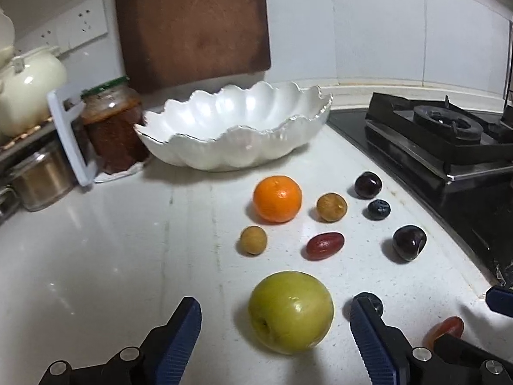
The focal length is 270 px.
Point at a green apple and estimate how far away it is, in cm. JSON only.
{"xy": [290, 313], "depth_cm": 13.3}
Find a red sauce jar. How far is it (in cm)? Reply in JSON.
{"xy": [115, 127], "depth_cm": 31.9}
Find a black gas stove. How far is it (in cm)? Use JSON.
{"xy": [475, 162], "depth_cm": 26.4}
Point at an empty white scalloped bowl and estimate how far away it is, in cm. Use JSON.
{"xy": [235, 109], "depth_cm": 46.2}
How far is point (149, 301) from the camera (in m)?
0.190
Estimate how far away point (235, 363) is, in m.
0.151
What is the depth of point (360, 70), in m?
0.502
